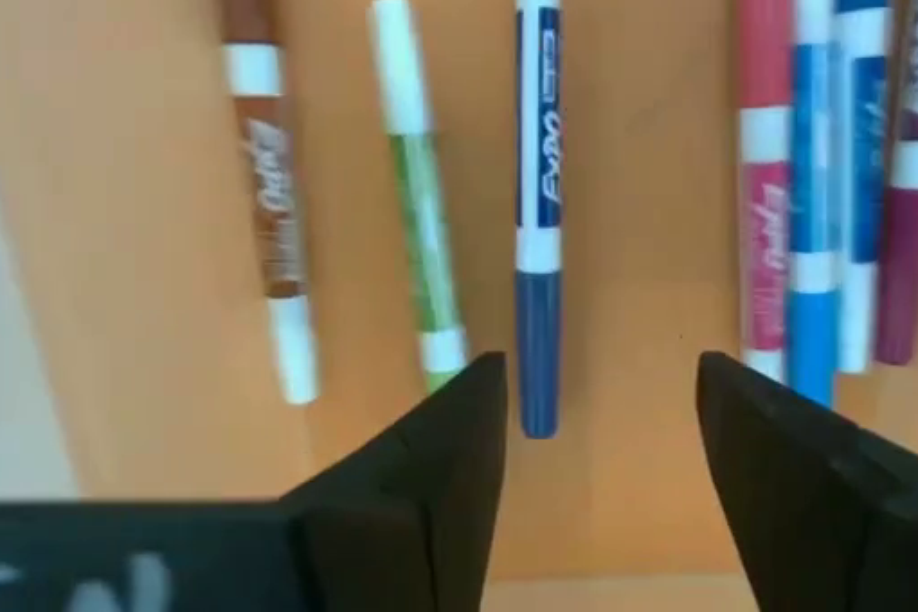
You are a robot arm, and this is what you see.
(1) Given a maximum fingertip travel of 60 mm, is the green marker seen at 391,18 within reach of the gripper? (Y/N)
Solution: N.
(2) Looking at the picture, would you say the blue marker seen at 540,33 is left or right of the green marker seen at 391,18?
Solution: Right.
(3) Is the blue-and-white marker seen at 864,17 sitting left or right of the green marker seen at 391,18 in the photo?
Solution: Right.
